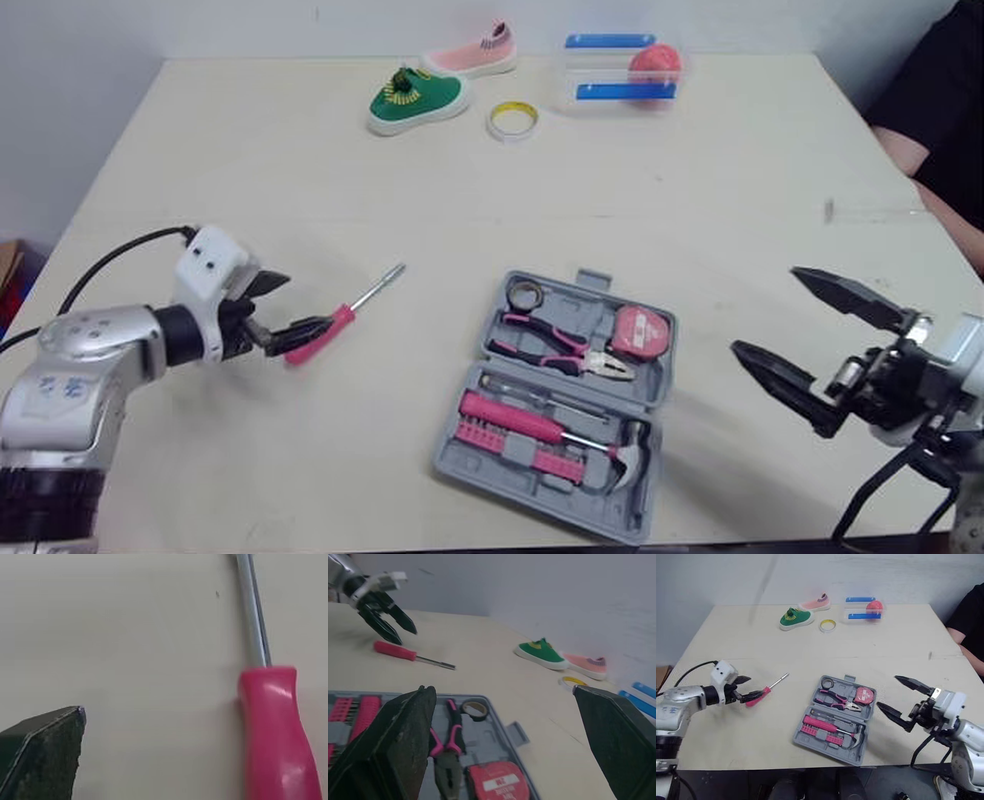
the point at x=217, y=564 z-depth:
7 inches
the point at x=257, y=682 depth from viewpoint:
5 inches
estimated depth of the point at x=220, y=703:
6 inches
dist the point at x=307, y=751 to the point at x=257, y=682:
1 inch
